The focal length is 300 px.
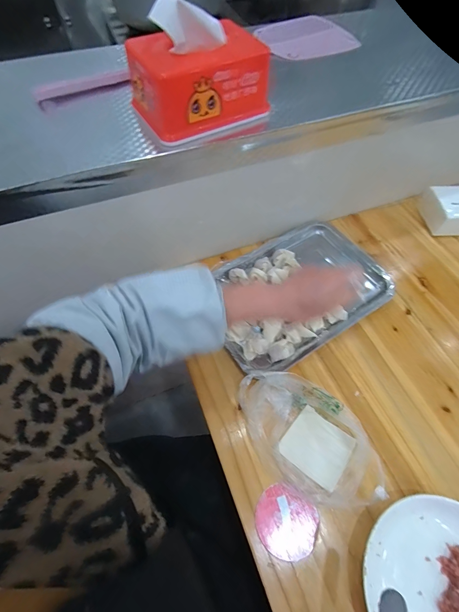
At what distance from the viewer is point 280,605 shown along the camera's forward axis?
31.3cm

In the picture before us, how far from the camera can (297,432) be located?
0.403m

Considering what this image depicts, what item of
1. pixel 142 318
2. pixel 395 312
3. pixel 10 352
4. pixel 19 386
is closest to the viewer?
pixel 19 386

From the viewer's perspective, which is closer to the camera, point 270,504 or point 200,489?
point 270,504

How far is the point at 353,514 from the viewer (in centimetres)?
35.8

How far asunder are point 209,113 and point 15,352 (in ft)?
1.078

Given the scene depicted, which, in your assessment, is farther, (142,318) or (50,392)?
(142,318)

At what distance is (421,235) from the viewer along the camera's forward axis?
596 mm

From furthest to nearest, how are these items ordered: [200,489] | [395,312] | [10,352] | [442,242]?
[442,242]
[395,312]
[200,489]
[10,352]

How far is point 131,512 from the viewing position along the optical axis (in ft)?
0.693

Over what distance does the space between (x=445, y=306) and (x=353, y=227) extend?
0.215 meters

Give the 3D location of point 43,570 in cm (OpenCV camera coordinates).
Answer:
(-10.4, 14.9, 16.7)

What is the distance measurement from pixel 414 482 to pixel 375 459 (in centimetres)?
7.7

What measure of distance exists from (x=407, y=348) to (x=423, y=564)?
0.268 meters

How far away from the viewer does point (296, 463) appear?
0.387m

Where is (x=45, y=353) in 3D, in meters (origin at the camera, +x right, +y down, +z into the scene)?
(-0.143, 0.038, 0.233)

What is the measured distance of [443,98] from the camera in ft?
1.494

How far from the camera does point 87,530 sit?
193 mm

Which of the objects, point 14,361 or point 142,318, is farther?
point 142,318

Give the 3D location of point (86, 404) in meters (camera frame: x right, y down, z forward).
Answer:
(-0.111, 0.077, 0.232)

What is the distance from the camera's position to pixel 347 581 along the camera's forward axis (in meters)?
0.326

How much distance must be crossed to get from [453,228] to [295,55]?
0.426 metres

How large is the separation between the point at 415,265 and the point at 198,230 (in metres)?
0.404
